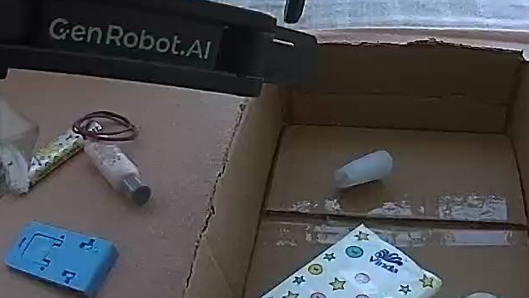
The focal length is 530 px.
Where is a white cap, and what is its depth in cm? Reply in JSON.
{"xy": [365, 170], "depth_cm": 30.6}
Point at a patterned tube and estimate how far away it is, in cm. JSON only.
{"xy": [56, 148], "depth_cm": 35.0}
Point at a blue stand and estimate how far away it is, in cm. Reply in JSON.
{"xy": [62, 260], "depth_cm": 28.8}
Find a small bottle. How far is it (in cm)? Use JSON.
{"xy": [118, 172], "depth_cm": 31.9}
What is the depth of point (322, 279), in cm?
24.1
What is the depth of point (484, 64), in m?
0.312
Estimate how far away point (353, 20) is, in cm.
46.5
